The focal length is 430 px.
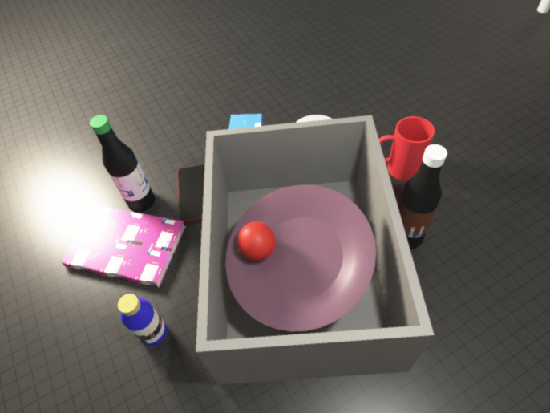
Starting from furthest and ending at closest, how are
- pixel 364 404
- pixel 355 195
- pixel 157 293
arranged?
pixel 355 195 → pixel 157 293 → pixel 364 404

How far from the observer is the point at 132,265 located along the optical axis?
2.614ft

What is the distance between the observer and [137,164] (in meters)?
0.815

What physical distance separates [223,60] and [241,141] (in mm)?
494

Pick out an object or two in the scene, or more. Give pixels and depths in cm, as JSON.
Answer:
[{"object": "bottle", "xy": [422, 196], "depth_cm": 67.9}, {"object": "book", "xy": [125, 245], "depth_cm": 82.3}, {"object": "plate", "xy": [304, 259], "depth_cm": 67.8}, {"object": "mug", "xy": [406, 150], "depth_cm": 82.5}]

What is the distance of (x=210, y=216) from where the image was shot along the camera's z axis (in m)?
0.665

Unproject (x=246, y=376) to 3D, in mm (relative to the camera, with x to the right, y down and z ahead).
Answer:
(-44, 259, 650)

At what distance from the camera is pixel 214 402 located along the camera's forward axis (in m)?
0.665

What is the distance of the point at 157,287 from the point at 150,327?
4.73 inches

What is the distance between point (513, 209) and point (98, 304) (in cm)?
80.5

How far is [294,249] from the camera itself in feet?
2.261

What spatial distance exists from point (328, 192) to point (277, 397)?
33.3 centimetres

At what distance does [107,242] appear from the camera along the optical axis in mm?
830

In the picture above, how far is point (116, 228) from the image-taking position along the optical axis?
2.785 ft

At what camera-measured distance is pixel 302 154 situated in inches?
32.42

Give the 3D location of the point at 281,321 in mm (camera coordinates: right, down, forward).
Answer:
(10, 170, 630)

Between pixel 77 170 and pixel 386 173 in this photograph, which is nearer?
pixel 386 173

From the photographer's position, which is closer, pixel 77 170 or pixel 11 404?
pixel 11 404
